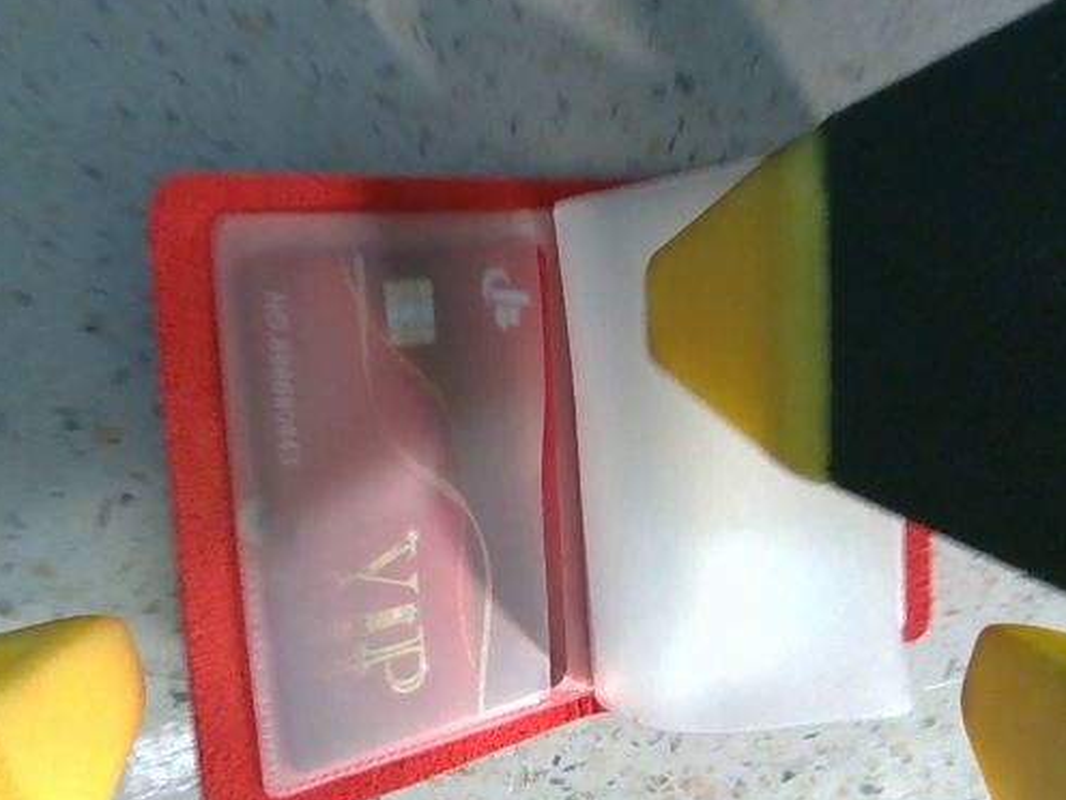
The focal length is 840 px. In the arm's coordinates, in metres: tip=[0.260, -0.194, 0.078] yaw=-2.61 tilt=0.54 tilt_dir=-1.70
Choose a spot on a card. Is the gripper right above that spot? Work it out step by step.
Card: pixel (387, 491)
Spot straight below the gripper: (439, 537)
Error right in the picture ≈ -0.010 m
Error up in the picture ≈ 0.009 m
Picture right, in the arm's axes = (cos(yaw), sin(yaw)) = (cos(-2.61), sin(-2.61)) = (-0.862, -0.507)
Picture up, in the arm's axes = (-sin(yaw), cos(yaw)) = (0.507, -0.862)
Move = error right × picture right + error up × picture up = -0.010 × (-0.862, -0.507) + 0.009 × (0.507, -0.862) = (0.013, -0.003) m
Goal = tip + move = (0.260, -0.194) + (0.013, -0.003) = (0.273, -0.197) m
Length of the move = √(0.013² + (-0.003)²) = 0.013 m
Lined up (within 0.02 m)? 0.013 < 0.02, so yes
